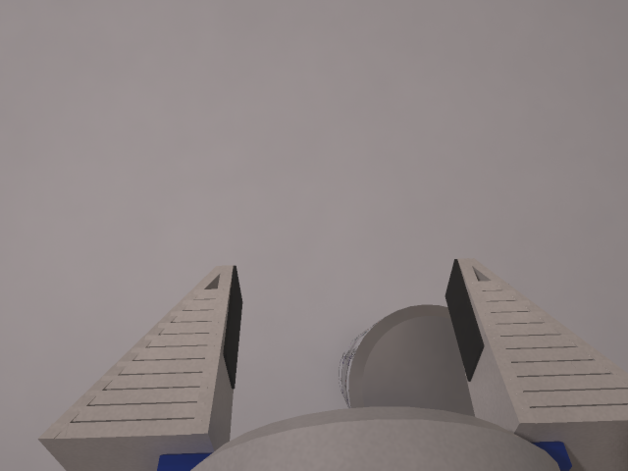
What's the camera's distance to the point at [559, 60]? Reply in plain English. -> It's 33.3 cm away.
How much distance separates the camera from the point at [240, 282]? Reply in plain English. -> The depth is 30.3 cm.
How far is the can at [406, 363] from me, looking through this camera? Reply in plain English. -> Depth: 16.0 cm.
